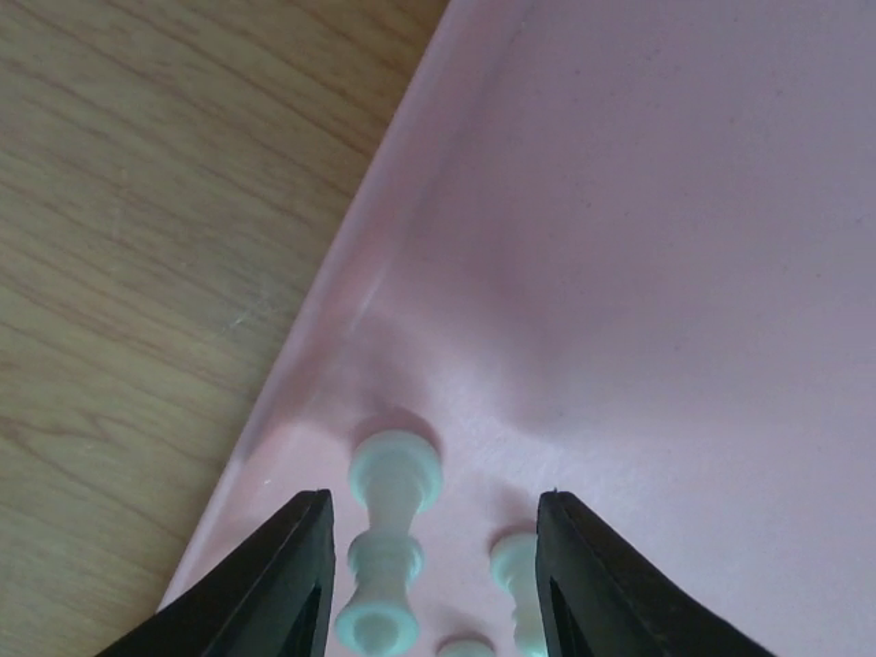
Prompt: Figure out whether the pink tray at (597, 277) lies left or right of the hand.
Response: Right

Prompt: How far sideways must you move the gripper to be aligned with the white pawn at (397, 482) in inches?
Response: Left by 0.3 inches

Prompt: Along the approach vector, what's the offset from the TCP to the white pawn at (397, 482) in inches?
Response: 0.3 inches

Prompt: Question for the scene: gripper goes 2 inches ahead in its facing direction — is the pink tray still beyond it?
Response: No

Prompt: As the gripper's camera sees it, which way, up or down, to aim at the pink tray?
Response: Up

